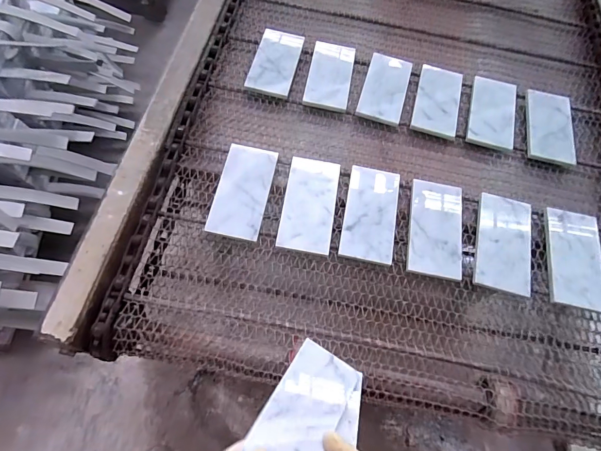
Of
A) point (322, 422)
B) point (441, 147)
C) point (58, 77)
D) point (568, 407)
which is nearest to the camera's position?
point (322, 422)

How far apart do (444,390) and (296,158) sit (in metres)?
0.399

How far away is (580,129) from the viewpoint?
72.2 cm

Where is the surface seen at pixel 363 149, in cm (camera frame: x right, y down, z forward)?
(10.8, -13.1, 65.3)

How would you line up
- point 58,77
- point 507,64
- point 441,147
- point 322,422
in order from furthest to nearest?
point 58,77
point 507,64
point 441,147
point 322,422

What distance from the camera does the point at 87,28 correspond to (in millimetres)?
1407

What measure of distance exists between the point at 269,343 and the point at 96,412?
920mm

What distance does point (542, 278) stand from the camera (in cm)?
57.6

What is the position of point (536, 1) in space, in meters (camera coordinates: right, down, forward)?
(0.568, -0.540, 0.915)

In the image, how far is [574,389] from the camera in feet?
1.651

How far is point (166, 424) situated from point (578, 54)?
1418mm

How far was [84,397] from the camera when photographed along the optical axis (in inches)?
44.23

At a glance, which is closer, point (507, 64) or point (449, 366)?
point (449, 366)

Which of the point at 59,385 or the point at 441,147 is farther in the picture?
the point at 59,385

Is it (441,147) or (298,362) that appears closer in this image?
(298,362)

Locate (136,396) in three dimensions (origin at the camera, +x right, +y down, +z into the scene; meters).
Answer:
(-0.495, 0.514, 1.143)

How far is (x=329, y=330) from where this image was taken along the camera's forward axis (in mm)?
508

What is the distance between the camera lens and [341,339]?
19.87 inches

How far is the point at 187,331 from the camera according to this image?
50.8 cm

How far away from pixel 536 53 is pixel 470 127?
31.7cm

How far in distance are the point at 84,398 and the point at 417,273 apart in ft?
3.562

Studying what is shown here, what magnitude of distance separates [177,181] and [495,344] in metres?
0.521

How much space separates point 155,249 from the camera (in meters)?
0.543
